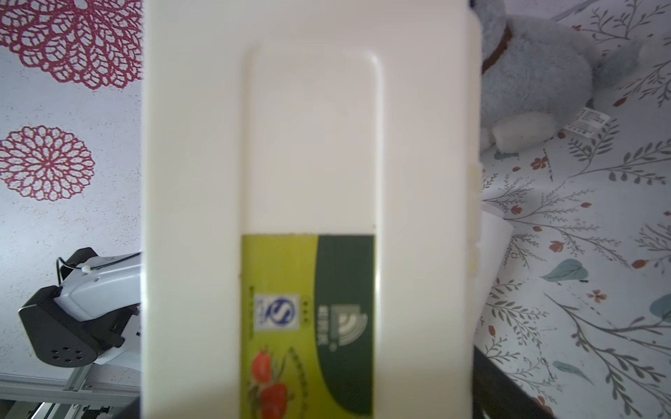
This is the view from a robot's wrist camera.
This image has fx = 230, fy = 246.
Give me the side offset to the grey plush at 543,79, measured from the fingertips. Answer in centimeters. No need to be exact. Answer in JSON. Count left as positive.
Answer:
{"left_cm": -22}
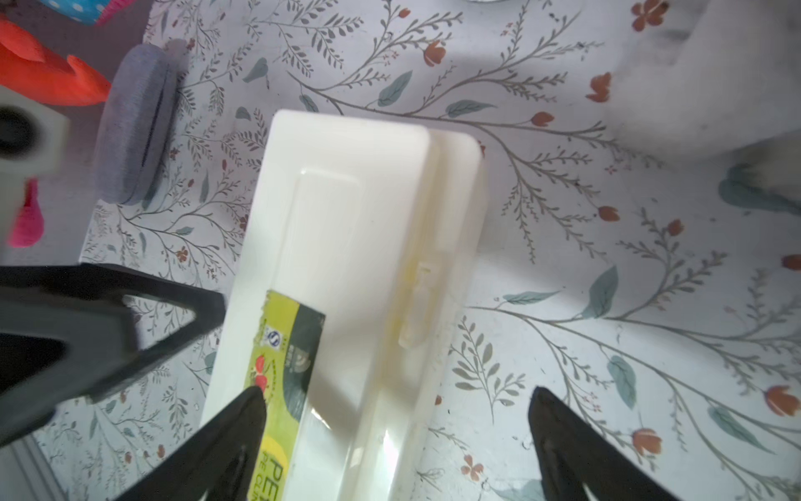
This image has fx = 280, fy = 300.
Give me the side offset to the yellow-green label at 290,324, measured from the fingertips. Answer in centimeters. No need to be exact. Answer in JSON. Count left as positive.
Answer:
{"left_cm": 4}
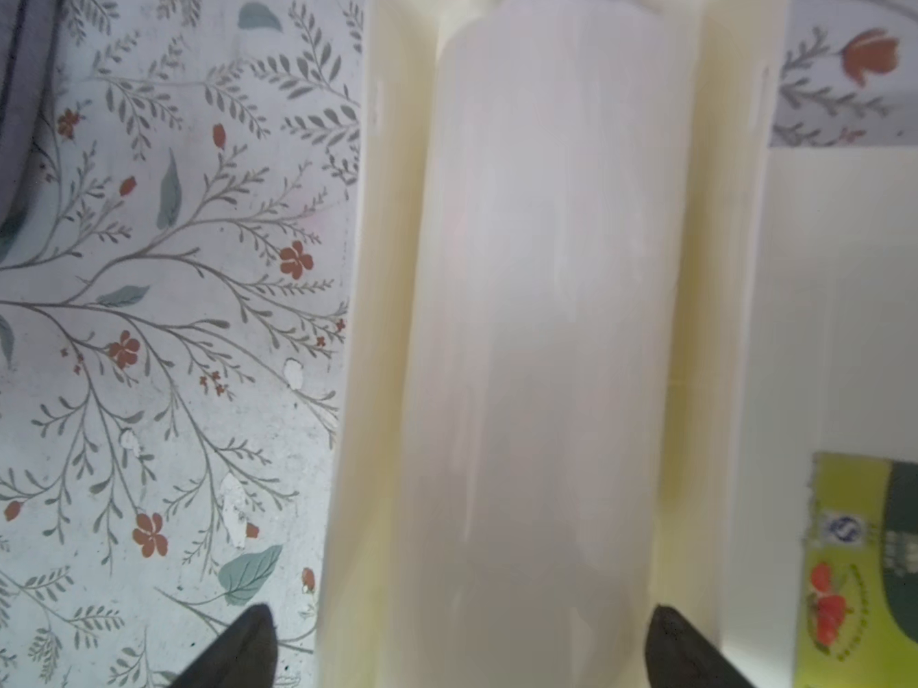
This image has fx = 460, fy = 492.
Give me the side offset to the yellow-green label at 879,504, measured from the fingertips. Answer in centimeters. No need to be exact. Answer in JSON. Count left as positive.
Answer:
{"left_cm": -10}
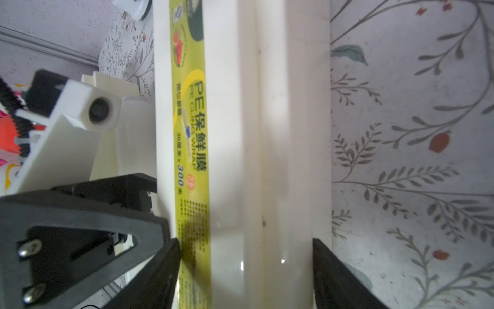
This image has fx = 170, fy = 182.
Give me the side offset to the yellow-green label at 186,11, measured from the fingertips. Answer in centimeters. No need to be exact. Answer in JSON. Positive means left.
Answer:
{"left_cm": 3}
